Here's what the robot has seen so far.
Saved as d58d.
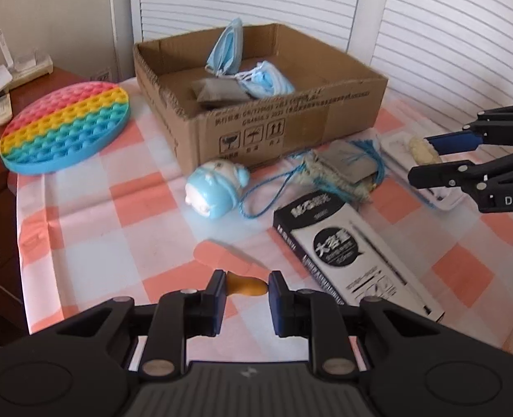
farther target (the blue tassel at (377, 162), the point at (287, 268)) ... the blue tassel at (377, 162)
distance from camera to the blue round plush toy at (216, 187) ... 23.9 centimetres
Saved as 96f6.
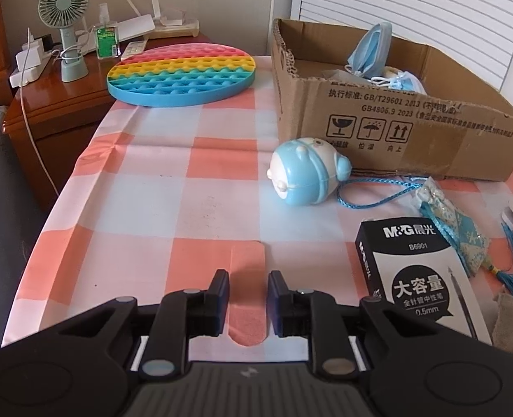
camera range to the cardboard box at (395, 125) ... 20.9 centimetres
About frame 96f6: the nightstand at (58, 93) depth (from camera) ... 45.1 centimetres
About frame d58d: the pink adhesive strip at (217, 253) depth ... 24.5 centimetres
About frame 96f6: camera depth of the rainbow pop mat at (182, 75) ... 33.5 centimetres
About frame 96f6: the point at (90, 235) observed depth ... 18.2 centimetres
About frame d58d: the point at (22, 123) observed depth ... 32.7 centimetres
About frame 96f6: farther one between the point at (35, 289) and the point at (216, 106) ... the point at (216, 106)
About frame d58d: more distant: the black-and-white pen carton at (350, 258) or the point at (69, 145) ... the point at (69, 145)
